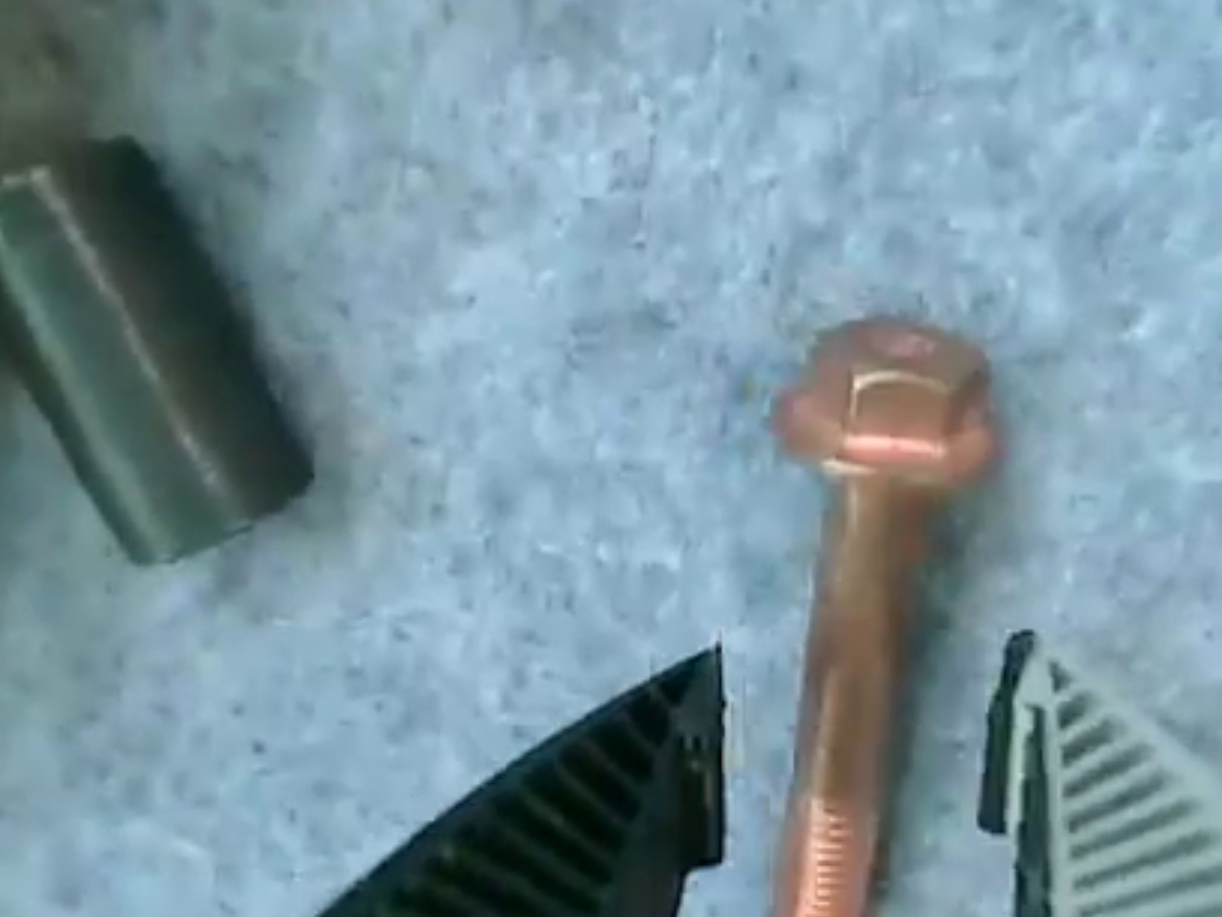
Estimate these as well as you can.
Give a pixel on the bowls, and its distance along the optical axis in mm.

No bowls visible

